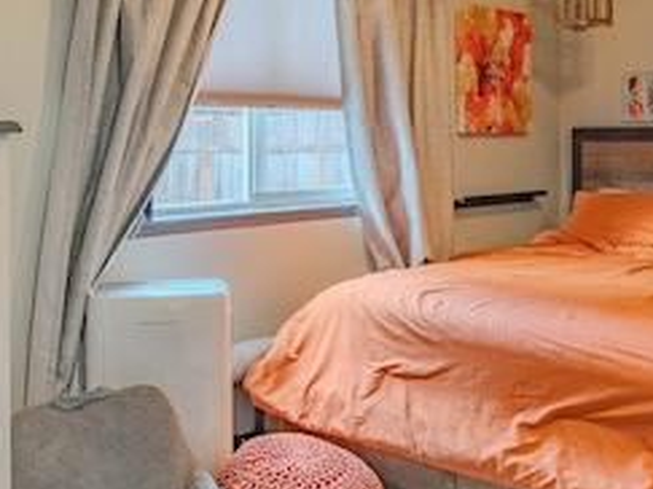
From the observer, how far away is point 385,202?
11.2 ft

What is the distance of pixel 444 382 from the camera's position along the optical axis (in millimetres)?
2328

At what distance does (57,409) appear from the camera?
219 centimetres

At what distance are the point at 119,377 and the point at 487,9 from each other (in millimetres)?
2674

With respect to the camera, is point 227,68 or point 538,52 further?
point 538,52

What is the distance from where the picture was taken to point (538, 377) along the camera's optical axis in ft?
7.09

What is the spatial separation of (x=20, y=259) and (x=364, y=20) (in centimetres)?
174

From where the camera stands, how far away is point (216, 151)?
9.69ft

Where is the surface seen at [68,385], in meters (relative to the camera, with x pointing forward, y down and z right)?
(2.38, 0.42, -0.80)

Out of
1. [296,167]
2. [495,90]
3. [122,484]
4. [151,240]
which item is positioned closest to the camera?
[122,484]

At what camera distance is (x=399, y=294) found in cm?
257

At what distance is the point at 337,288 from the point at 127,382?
0.78 meters

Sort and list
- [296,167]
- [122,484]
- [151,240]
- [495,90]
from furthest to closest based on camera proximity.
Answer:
[495,90], [296,167], [151,240], [122,484]

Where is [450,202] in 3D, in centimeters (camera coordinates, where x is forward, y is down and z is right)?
(364, -21, 56)

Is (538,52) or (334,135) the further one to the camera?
(538,52)

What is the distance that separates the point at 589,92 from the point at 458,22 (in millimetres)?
1091

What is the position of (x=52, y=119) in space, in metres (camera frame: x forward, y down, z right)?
(2.35, -0.40, -0.87)

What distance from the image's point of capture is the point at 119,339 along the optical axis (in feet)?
7.82

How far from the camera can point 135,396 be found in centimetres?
226

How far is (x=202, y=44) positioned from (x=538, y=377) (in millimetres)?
1465

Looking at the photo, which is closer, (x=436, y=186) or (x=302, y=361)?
(x=302, y=361)

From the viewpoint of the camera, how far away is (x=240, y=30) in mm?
2800

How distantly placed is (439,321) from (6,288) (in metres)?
1.24
